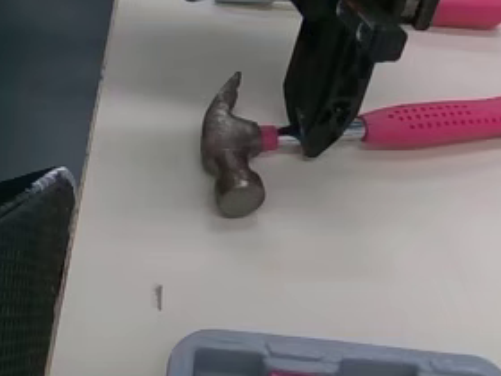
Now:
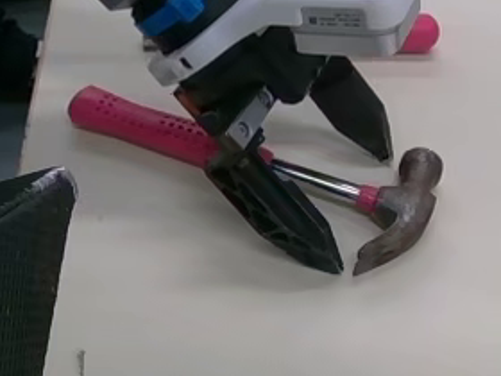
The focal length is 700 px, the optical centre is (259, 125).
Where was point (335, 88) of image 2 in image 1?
moved
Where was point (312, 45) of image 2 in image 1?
moved
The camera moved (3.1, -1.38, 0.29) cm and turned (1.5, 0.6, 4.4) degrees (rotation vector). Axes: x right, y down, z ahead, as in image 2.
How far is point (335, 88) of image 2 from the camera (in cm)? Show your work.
In image 1: it moved, so can't triangulate
Depth ≈ 32.5 cm
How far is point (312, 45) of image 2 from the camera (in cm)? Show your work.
In image 1: it moved, so can't triangulate
Depth ≈ 26.1 cm
